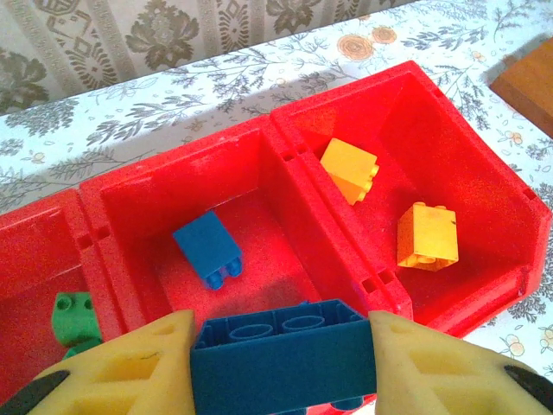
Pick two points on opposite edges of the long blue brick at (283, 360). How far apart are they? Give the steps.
Actual span: about 3.7 cm
Edges: (191, 371), (373, 351)
Span in the image = sqrt((373 - 191)^2 + (371 - 351)^2) = 183 px
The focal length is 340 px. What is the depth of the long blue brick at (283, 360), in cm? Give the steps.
Distance = focal length * actual span / span in the image = 340 * 3.7 / 183 = 6.9 cm
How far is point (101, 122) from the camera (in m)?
0.298
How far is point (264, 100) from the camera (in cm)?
32.1
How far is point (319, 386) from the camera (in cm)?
7.2
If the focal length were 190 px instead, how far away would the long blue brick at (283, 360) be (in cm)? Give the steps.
Distance = focal length * actual span / span in the image = 190 * 3.7 / 183 = 3.8 cm
